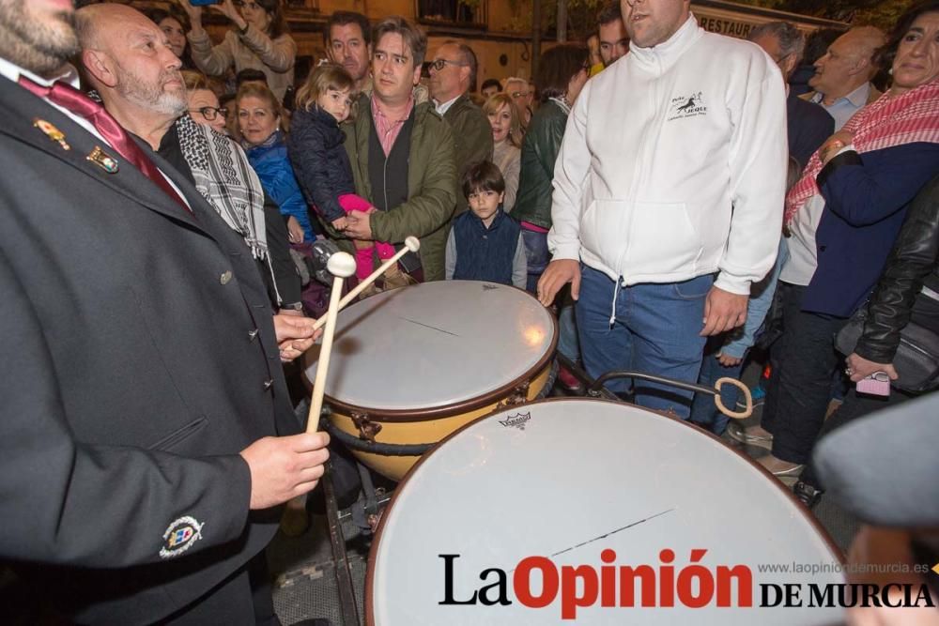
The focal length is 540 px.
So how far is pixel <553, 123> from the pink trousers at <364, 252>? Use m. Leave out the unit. 0.90
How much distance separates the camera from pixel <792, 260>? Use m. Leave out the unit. 1.71
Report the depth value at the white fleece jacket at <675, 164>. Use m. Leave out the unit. 1.31
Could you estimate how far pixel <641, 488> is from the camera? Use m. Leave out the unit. 0.92
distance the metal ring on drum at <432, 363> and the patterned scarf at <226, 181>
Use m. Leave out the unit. 0.87
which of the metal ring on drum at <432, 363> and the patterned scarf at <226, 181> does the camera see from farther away patterned scarf
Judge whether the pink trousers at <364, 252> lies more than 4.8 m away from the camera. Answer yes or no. No.
